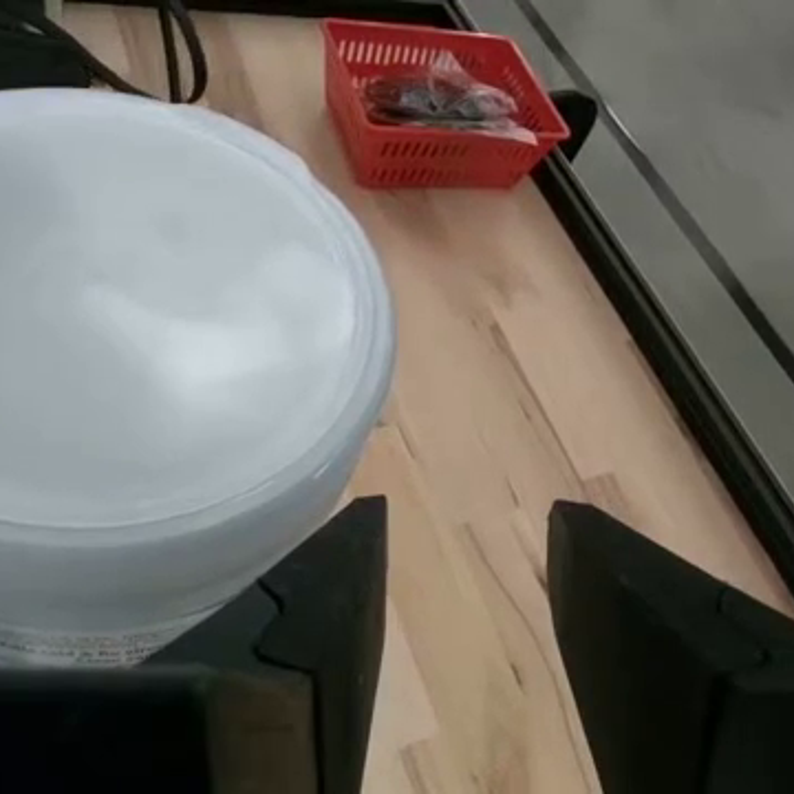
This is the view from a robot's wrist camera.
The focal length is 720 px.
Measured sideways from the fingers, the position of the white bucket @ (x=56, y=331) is 0.069 m left.
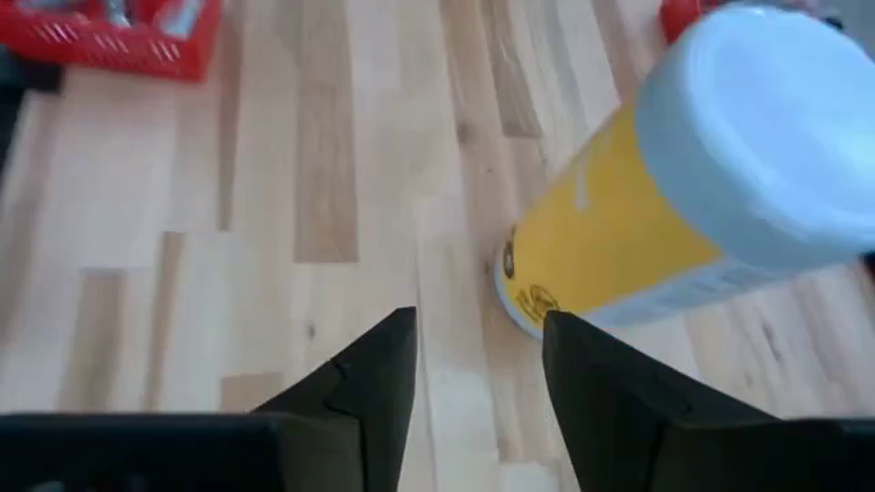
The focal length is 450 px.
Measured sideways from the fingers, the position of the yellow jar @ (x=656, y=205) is 0.075 m right.
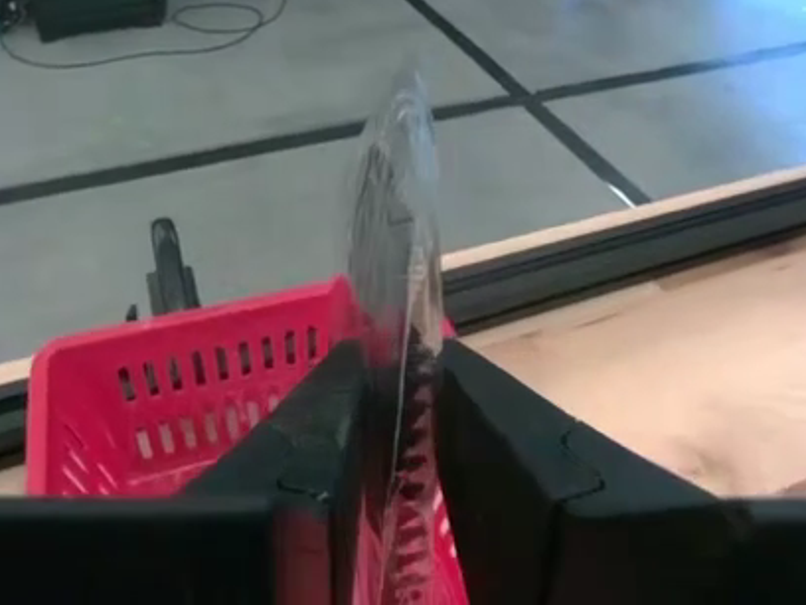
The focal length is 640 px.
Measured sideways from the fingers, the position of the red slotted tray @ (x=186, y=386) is 0.058 m left.
